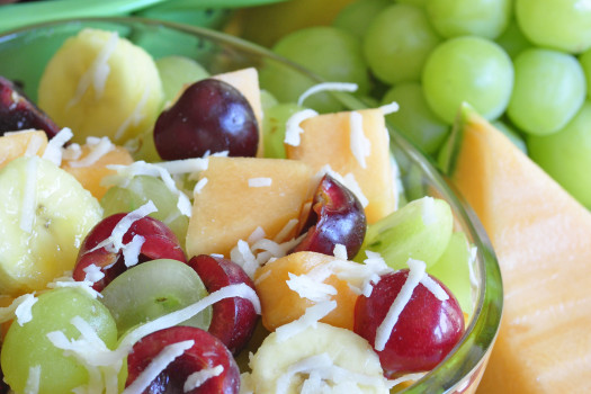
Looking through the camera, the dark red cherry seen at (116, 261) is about 24.7 cm away.
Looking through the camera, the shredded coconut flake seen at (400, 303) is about 23.9 cm away.
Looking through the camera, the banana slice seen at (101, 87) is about 32.5 cm away.
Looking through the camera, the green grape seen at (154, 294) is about 23.9 cm away.
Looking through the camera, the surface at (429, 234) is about 27.1 cm away.
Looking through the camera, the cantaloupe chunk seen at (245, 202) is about 27.1 cm away.
